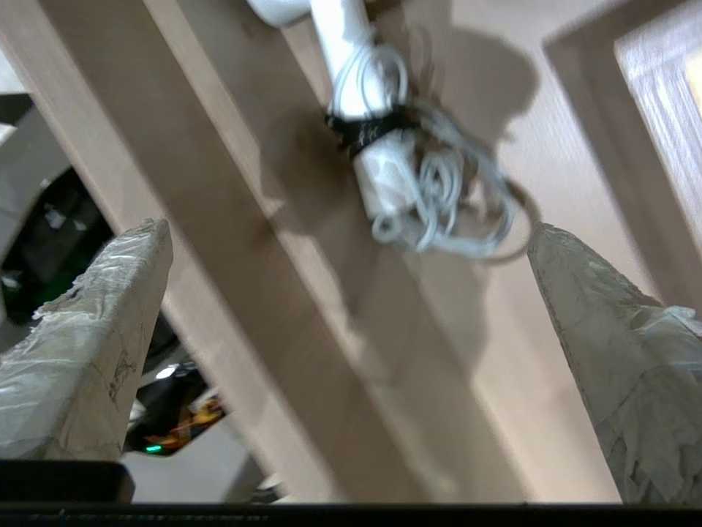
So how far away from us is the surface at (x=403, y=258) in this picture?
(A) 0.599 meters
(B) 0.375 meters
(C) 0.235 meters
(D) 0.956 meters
B
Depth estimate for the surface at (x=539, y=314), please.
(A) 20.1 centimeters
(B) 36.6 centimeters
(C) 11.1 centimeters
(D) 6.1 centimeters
B
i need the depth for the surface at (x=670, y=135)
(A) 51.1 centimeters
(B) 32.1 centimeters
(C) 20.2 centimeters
C
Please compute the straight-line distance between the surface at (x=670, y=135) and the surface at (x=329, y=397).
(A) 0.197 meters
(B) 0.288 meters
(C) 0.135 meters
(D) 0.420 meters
A
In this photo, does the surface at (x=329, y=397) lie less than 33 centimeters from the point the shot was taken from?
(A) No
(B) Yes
B
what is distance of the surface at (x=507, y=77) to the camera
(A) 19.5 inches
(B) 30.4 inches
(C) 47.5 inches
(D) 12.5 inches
D
